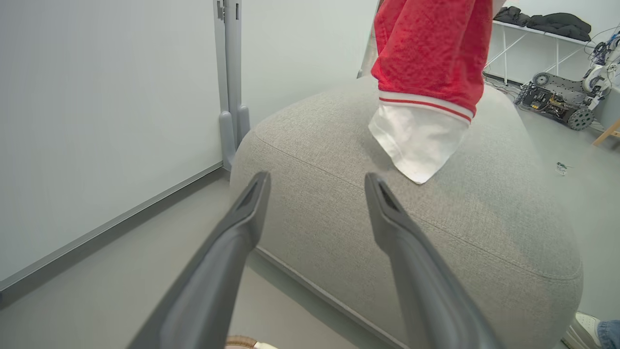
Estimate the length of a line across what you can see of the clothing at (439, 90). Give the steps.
Physical size ≈ 13.2 cm
Edges: (378, 87), (482, 93)
Apparent size = √((482 − 378)² + (93 − 87)²) = 104 px
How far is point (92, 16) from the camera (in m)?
0.348
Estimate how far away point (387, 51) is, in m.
0.300
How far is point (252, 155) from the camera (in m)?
0.404
